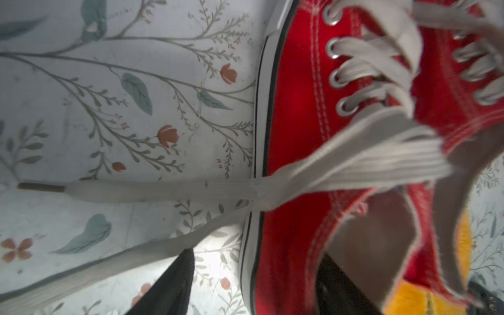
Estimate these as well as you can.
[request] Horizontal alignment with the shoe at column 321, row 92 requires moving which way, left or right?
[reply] Right.
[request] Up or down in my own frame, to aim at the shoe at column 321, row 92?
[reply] Up.
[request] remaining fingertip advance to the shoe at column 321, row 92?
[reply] 3.4 centimetres.
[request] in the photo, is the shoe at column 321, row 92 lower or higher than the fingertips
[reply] Higher.
